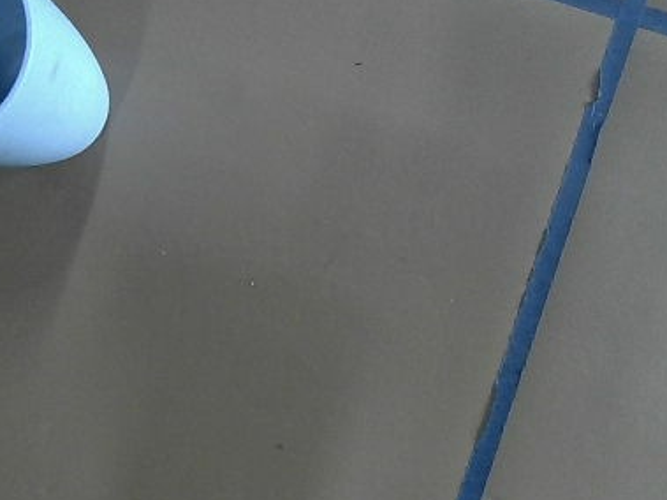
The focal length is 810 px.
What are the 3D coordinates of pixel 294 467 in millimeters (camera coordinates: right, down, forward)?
(-17, 97, 365)

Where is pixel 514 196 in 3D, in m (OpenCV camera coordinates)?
(0.081, -0.024, 0.362)

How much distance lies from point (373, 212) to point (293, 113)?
2.30 inches

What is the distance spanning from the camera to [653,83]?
1.177 feet

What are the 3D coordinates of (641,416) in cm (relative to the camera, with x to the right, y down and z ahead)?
(13.5, 7.3, 35.3)

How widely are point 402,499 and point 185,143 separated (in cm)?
18.8

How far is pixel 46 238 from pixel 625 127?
0.878 feet

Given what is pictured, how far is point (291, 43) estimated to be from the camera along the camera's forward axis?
1.224 ft

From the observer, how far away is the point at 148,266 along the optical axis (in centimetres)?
37.5

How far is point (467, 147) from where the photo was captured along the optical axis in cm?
36.5

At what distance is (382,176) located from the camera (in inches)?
14.46

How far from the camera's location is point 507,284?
36.1 cm

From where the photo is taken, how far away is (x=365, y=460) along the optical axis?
0.363m

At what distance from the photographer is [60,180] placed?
38.0 cm

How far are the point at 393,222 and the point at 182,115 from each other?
0.109m

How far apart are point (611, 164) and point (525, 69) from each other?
0.189 ft

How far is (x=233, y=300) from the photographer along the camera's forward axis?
14.60 inches

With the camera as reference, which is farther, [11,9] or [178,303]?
[178,303]

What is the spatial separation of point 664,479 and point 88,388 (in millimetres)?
259

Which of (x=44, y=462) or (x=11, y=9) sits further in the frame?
(x=44, y=462)
